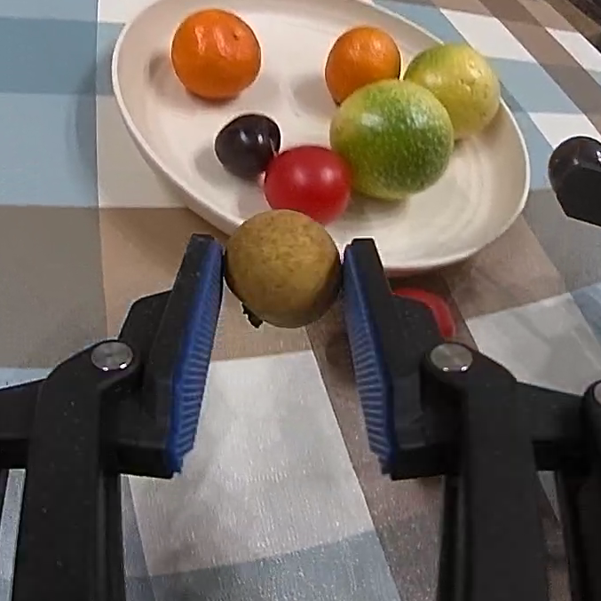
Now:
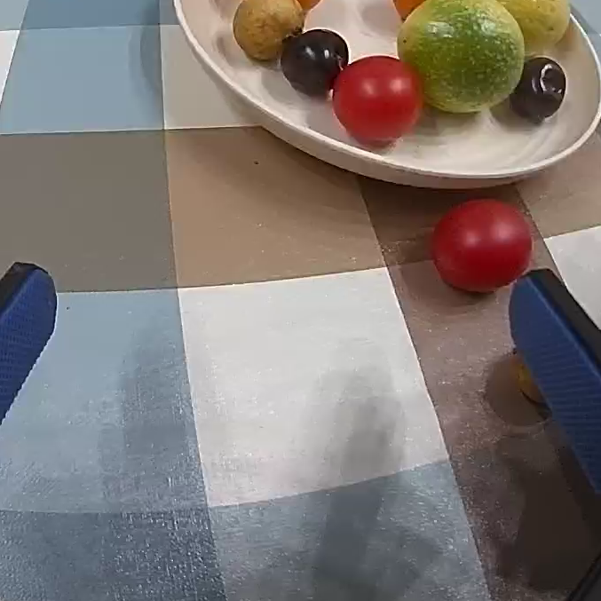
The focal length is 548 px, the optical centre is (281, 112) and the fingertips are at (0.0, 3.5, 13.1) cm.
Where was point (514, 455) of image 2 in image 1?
[436, 525]
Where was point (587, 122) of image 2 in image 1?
[513, 205]
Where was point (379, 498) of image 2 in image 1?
[311, 566]
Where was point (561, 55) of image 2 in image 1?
[489, 139]
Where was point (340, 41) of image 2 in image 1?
[273, 126]
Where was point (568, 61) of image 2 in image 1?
[495, 145]
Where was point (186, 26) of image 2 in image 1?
[121, 99]
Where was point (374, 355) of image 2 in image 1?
[301, 434]
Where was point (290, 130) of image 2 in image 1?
[216, 215]
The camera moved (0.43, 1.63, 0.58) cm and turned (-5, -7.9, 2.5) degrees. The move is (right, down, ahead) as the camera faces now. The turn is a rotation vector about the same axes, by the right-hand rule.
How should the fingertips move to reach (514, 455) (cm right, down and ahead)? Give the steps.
Match in image 1: (436, 525)
Lens distortion: too large to triangulate
Depth ~ 14.5 cm
Right of the camera ~ 7.8 cm
Down from the camera ~ 11.6 cm
From the fingertips = (right, down, depth) - fingertips = (7.8, 11.6, 14.5) - (0.0, 3.5, 13.1) = (7.8, 8.1, 1.4) cm
Between the fingers? no
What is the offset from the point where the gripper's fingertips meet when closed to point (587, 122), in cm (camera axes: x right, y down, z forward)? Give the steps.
Match in image 1: (513, 205)
Lens distortion: too large to triangulate
Depth ~ 23.4 cm
Right of the camera ~ 14.7 cm
Down from the camera ~ 0.5 cm
From the fingertips = (right, down, depth) - fingertips = (14.7, 0.5, 23.4) - (0.0, 3.5, 13.1) = (14.7, -3.0, 10.3) cm
Between the fingers? no
